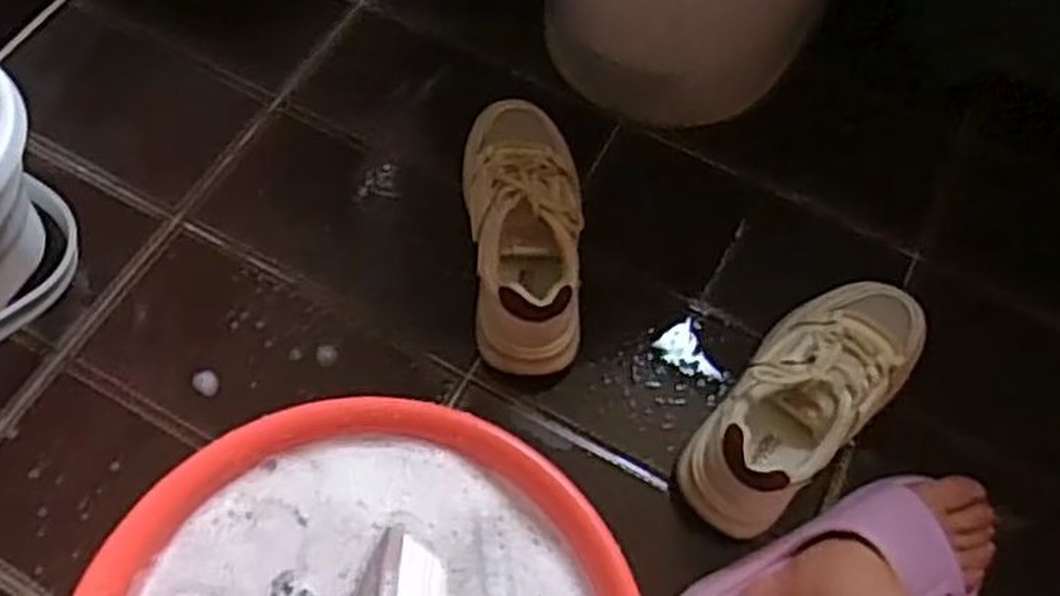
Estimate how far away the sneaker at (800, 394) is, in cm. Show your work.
Opposite edges: (900, 289), (693, 511)
Real size across the line of sight ≈ 23.6 cm
Size in pixels = √((900 − 693)² + (511 − 289)²) = 304 px
Focal length ≈ 920 px
Distance from the camera = focal length × real size / size in pixels = 920 × 23.6 / 304 = 71.4 cm
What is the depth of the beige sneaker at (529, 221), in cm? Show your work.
Opposite edges: (513, 99), (538, 375)
Real size across the line of sight ≈ 23.6 cm
Size in pixels = √((538 − 513)² + (375 − 99)²) = 277 px
Distance from the camera = focal length × real size / size in pixels = 920 × 23.6 / 277 = 78.4 cm
